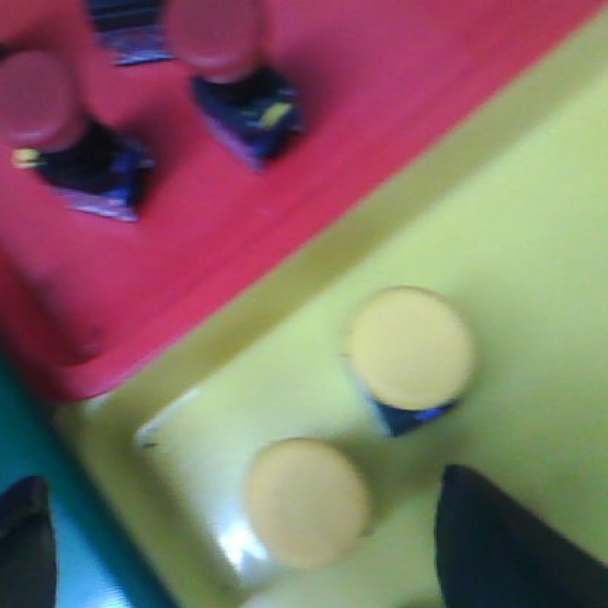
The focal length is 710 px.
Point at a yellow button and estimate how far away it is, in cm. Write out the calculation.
Pixel: (308, 501)
Edge pixels: (268, 445), (343, 556)
Apparent size = sqrt((343 - 268)^2 + (556 - 445)^2) = 134 px
Actual size: about 3.8 cm
Depth = focal length * actual size / apparent size = 710 * 3.8 / 134 = 20.1 cm
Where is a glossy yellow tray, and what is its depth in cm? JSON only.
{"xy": [556, 216], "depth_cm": 29.3}
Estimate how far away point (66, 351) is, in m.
0.296
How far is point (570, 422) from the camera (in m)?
0.275
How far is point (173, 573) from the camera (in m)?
0.254
